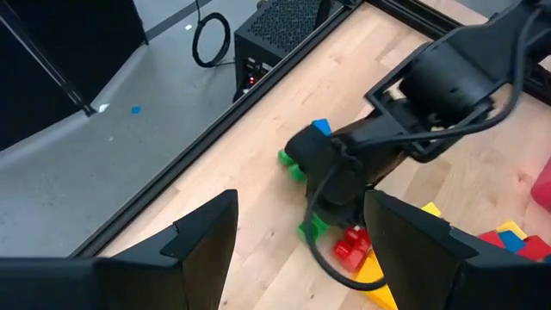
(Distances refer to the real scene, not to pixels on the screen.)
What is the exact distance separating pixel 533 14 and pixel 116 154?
144.3cm

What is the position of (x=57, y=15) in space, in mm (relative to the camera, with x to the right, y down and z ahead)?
(-839, -544, 1052)

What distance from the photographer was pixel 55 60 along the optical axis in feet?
3.641

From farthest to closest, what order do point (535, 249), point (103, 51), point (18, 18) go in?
1. point (103, 51)
2. point (18, 18)
3. point (535, 249)

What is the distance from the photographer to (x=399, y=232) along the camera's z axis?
0.082 metres

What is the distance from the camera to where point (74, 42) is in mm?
1161

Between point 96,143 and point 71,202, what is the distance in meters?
0.290

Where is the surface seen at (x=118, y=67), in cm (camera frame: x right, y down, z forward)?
(-83.9, -47.6, 145.7)

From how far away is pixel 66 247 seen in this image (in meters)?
1.116

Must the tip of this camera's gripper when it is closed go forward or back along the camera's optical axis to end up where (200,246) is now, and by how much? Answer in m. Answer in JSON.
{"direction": "back", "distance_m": 0.040}

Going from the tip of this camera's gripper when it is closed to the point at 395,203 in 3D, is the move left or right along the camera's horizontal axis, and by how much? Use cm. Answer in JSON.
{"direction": "right", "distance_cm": 2.8}

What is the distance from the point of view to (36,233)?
112.3 centimetres

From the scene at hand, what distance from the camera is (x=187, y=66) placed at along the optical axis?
1553mm

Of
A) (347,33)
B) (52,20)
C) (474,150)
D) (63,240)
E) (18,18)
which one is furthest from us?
(63,240)

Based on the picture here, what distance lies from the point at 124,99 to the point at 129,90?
0.058m

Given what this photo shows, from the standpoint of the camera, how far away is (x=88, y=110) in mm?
1340

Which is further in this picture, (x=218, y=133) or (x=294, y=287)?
(x=218, y=133)

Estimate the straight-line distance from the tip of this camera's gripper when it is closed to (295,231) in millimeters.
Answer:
323

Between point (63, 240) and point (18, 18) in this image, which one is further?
point (63, 240)

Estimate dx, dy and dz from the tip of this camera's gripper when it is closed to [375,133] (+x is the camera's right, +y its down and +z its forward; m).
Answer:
(0.072, -0.040, 0.123)

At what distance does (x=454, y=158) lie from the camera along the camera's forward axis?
1.663 ft

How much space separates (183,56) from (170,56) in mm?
71

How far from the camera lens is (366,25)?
63.5cm

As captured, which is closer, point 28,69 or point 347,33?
point 347,33

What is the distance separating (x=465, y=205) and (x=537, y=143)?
0.771ft

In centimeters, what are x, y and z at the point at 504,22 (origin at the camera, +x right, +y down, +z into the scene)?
(19.1, -11.4, 23.3)

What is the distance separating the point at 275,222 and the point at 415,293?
0.353 metres
